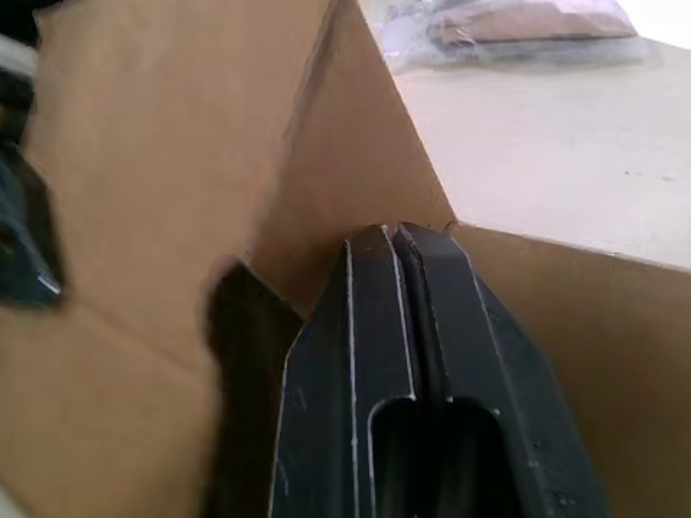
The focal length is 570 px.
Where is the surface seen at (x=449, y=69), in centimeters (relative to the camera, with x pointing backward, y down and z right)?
(-56.2, -19.2, 10.4)

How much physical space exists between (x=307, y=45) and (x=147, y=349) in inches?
2.15

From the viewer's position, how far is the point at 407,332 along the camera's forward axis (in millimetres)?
67

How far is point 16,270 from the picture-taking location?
12.1cm

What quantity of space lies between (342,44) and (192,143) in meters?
0.030

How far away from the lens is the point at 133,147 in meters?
0.104

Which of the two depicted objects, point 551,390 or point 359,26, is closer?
point 551,390

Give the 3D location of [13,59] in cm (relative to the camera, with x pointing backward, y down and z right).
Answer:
(-15.6, -5.7, -9.6)

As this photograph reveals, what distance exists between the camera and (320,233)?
0.301 ft

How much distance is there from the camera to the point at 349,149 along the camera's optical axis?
0.096 meters

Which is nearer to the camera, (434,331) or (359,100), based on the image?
(434,331)

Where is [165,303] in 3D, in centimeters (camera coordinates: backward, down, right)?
(-9.0, 0.7, -2.9)

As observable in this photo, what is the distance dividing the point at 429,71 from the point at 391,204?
48.9 centimetres

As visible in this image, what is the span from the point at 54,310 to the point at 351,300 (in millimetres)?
75

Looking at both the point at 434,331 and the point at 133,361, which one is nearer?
the point at 434,331

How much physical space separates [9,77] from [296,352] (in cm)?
14.1

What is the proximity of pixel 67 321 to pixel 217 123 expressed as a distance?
53 mm

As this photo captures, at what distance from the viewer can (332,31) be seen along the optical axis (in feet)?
0.270

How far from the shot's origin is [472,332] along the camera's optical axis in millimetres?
66

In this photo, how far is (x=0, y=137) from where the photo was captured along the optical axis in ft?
0.494

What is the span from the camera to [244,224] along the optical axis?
3.24 inches
